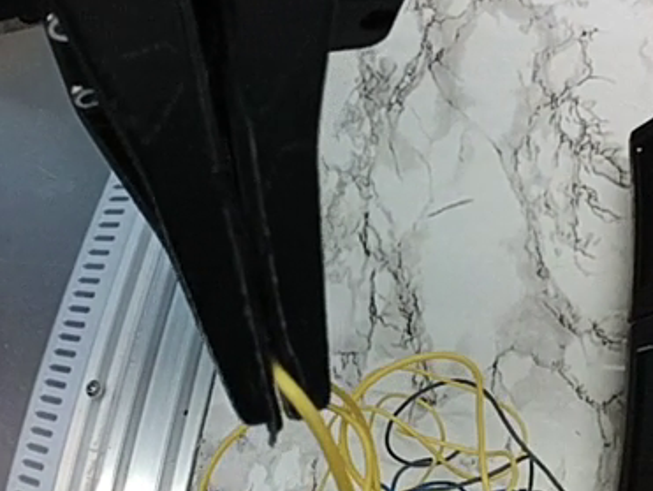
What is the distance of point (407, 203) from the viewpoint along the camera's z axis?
36.4cm

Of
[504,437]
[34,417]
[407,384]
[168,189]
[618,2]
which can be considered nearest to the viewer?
[168,189]

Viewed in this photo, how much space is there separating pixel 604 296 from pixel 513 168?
10.0 cm

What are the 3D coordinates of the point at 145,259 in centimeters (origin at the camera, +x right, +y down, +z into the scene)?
(-12.0, 1.0, 39.0)

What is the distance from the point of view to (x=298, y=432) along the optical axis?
1.011 ft

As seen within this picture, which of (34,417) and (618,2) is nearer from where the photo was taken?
(34,417)

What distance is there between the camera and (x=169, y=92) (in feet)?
0.213

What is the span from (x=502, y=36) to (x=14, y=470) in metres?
0.452

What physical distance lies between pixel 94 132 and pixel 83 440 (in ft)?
0.937

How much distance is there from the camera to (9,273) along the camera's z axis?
0.415 metres

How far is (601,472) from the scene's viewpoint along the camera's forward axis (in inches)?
10.25

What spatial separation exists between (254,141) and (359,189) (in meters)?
0.311

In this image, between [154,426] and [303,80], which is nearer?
[303,80]

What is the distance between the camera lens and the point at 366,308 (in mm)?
335

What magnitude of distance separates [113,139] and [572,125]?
1.097 feet

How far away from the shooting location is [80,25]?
61 mm

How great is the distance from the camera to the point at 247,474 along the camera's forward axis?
0.991ft

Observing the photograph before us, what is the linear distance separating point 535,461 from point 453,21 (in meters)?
0.325

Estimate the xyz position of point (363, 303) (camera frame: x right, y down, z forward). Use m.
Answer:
(0.020, 0.032, 0.337)

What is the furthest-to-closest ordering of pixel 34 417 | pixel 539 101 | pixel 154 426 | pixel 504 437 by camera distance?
pixel 539 101, pixel 34 417, pixel 154 426, pixel 504 437

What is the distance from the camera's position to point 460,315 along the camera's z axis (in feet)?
1.049

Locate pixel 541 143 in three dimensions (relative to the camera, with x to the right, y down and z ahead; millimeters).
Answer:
(135, -64, 364)

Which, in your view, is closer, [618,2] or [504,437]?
[504,437]
